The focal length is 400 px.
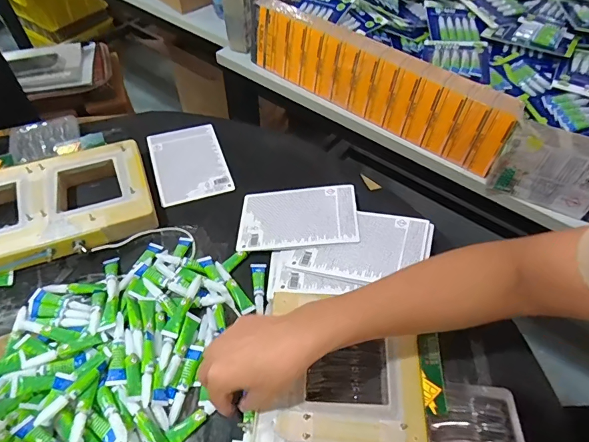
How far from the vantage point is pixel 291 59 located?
2.518 feet

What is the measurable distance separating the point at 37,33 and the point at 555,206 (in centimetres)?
246.2

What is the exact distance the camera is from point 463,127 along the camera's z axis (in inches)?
24.40

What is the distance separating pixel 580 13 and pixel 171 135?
86.2 cm

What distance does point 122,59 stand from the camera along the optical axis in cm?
220.7

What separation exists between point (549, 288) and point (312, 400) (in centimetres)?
24.4

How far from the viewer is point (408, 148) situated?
2.275ft

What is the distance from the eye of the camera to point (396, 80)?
2.127 feet

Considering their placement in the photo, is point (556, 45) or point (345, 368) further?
point (556, 45)

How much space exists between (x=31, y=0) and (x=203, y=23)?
1513mm

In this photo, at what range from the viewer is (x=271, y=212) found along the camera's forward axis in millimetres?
582

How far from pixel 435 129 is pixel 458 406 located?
418 millimetres

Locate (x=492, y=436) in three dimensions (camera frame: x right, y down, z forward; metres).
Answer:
(0.208, 0.227, 0.416)

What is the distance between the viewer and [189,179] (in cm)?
63.8

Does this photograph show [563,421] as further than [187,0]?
No

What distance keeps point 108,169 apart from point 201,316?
0.977 ft

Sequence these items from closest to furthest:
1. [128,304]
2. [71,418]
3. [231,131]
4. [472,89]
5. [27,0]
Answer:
1. [71,418]
2. [128,304]
3. [472,89]
4. [231,131]
5. [27,0]

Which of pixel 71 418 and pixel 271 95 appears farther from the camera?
pixel 271 95

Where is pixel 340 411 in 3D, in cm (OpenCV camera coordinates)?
(4.7, 19.4, 40.3)

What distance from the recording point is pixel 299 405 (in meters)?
0.403

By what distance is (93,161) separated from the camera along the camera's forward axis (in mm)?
610

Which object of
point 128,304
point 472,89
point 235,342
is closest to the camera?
point 235,342

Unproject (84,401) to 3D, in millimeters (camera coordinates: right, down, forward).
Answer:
(-213, 183, 401)
